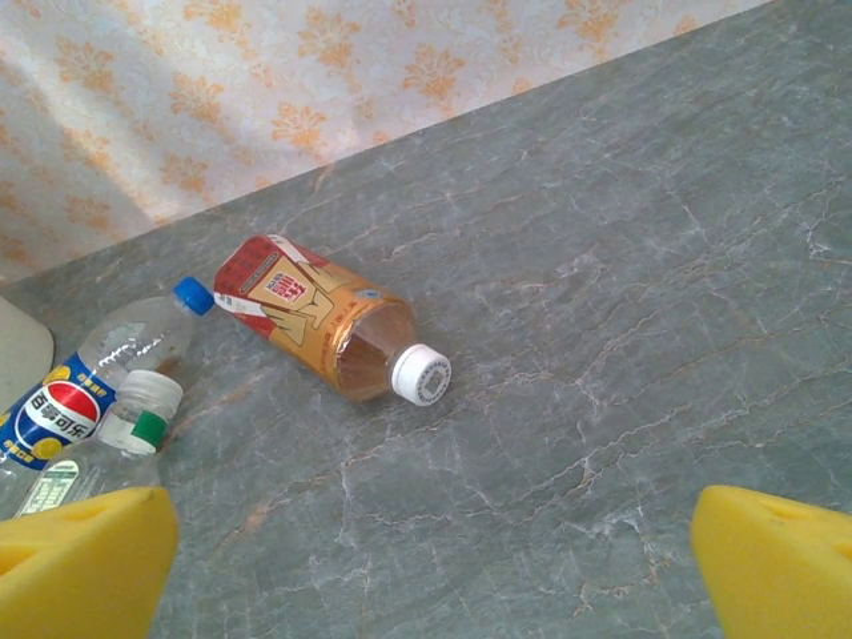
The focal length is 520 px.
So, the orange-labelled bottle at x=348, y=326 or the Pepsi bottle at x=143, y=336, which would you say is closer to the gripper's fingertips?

orange-labelled bottle

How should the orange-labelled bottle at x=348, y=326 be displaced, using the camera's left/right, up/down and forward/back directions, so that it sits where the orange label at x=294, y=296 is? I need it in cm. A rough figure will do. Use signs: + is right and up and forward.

[-4, +2, +3]

